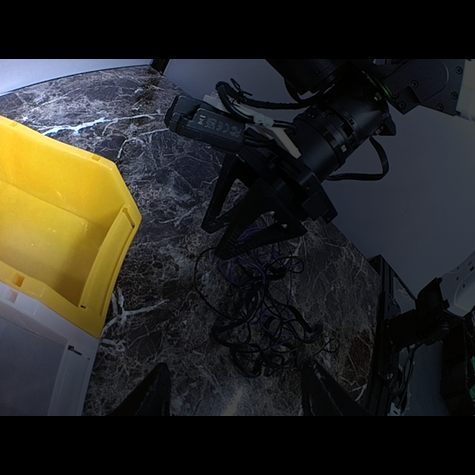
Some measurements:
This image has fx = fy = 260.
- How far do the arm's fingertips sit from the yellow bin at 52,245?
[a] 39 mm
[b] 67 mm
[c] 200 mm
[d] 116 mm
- [c]
